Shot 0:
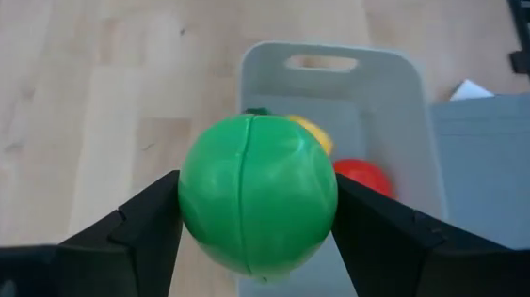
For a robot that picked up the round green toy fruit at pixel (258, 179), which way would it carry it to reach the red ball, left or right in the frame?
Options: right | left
right
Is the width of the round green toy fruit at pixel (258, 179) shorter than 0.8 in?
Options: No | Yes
No
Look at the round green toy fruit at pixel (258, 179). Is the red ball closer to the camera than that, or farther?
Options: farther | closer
farther
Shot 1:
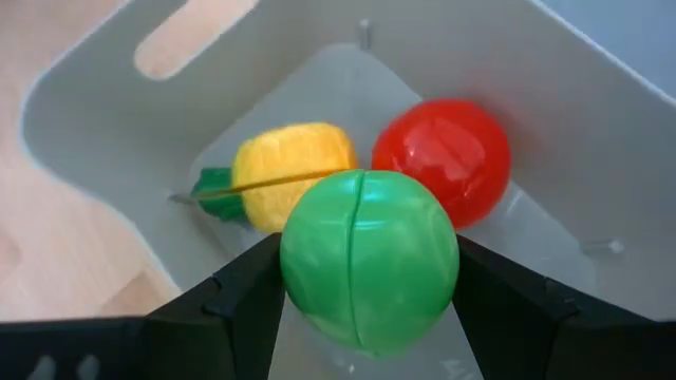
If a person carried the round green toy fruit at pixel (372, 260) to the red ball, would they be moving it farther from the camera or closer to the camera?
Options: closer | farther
farther
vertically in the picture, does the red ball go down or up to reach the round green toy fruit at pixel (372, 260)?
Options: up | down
down
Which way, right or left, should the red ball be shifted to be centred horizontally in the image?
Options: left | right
left
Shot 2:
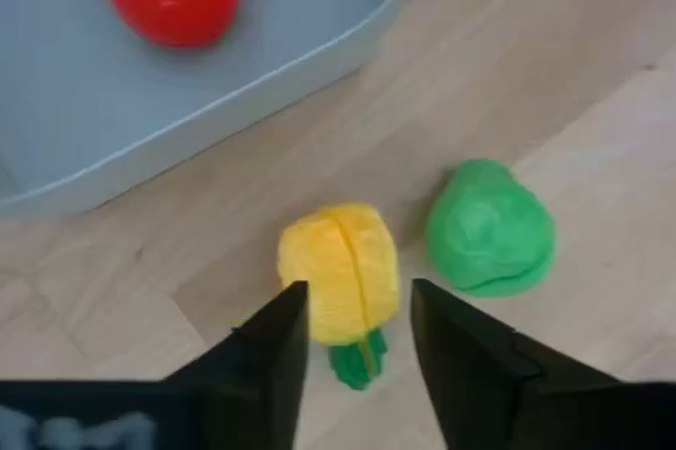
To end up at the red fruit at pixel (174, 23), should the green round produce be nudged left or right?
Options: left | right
left
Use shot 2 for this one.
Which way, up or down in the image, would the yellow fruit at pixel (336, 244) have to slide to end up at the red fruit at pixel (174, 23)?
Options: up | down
up
